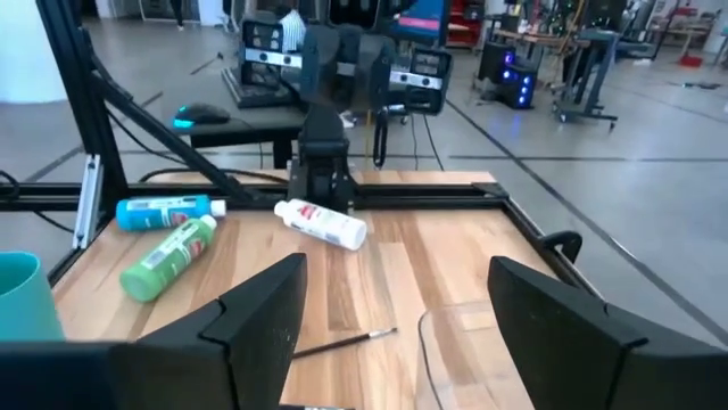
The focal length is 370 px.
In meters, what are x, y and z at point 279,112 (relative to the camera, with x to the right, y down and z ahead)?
(-0.226, -0.253, 0.989)

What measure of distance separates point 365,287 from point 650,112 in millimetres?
5977

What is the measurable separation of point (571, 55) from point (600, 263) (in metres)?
3.37

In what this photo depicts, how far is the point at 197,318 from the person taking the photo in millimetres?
67

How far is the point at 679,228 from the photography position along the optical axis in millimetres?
2454

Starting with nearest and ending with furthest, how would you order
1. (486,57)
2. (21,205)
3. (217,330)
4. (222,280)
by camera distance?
1. (217,330)
2. (222,280)
3. (21,205)
4. (486,57)

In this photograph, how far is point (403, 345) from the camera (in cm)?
44.6

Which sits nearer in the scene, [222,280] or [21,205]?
[222,280]

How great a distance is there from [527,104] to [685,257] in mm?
3056

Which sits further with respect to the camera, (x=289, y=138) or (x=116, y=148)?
(x=289, y=138)

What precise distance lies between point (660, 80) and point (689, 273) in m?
5.08

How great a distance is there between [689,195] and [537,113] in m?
2.14

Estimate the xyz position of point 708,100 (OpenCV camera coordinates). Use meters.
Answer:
(5.008, -1.542, 5.340)

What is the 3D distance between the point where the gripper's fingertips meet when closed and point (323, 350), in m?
0.36

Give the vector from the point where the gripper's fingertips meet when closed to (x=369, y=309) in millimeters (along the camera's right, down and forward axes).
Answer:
(-3, 118, 385)

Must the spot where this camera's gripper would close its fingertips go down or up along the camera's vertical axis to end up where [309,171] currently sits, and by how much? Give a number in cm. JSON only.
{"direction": "up", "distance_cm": 8.4}

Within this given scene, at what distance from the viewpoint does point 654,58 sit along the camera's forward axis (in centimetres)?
571.0

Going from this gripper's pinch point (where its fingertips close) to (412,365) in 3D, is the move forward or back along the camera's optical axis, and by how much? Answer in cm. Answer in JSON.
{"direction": "forward", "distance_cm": 31.4}

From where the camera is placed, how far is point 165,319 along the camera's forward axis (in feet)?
1.49

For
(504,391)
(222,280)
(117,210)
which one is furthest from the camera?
(117,210)

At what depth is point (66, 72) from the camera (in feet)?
1.75

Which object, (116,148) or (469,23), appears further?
(469,23)

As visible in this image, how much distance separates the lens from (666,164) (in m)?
3.41

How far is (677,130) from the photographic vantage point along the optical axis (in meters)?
4.30

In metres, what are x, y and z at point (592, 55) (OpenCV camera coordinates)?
(2.618, -1.737, 4.202)

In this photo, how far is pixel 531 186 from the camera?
9.453ft

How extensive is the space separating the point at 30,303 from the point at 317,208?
1.221ft
